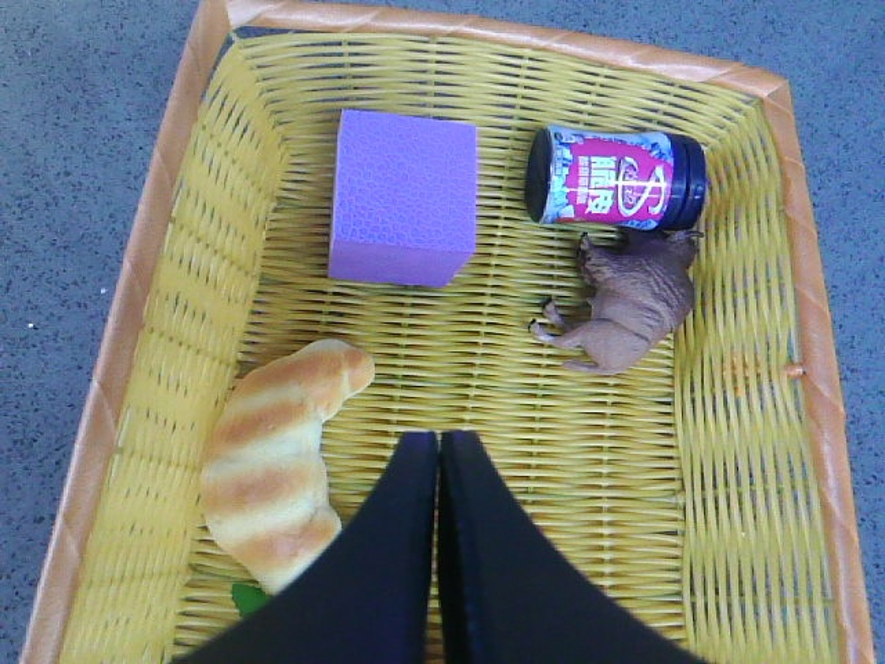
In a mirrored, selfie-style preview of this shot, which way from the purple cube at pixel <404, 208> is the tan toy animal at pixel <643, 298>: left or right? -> left
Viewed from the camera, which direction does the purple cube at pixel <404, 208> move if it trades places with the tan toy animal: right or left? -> right
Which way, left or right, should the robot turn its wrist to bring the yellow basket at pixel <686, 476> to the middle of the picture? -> right
